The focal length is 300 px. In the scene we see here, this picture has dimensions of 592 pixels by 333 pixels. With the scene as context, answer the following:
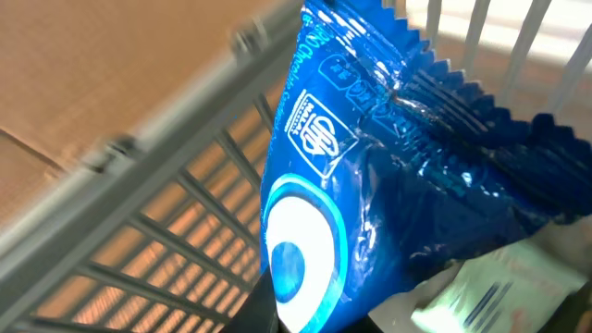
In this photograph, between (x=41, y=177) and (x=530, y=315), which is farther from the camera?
(x=41, y=177)

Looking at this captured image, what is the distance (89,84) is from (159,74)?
0.069 m

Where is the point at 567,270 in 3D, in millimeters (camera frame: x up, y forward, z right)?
(-96, 277, 251)

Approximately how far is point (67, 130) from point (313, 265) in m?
0.347

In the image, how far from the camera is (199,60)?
0.353 m

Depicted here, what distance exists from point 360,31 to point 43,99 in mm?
330

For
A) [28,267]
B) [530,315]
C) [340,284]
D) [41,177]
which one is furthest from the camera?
[41,177]

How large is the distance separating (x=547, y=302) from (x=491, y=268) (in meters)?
0.048

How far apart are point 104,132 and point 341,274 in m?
0.353

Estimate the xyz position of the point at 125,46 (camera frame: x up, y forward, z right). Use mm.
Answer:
(122, 301, -174)

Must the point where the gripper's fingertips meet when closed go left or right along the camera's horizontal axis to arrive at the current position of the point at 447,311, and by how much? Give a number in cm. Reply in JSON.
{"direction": "right", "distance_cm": 13.5}

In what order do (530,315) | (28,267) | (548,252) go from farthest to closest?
1. (548,252)
2. (530,315)
3. (28,267)

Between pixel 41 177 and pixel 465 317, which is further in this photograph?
pixel 41 177

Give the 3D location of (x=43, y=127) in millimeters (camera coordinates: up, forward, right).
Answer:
(39, 292, -250)

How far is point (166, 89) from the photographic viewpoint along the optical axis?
34.7 centimetres

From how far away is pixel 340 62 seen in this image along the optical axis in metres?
0.074

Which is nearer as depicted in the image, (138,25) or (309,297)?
(309,297)

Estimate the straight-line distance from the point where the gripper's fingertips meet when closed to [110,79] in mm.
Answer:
313

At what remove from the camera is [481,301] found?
0.266 meters

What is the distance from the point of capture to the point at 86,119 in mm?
312

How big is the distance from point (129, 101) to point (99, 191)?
0.186 metres

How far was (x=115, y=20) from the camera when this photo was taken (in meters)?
0.285

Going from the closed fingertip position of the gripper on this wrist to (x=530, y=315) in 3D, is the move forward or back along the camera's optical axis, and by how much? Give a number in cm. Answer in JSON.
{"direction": "forward", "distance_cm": 16.5}

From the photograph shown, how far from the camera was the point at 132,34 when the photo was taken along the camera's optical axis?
0.983ft

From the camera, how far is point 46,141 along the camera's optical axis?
29.9 cm

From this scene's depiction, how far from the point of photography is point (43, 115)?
28.6 centimetres

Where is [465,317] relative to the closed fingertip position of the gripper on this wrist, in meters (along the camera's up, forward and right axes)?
(-0.099, 0.166, 0.148)
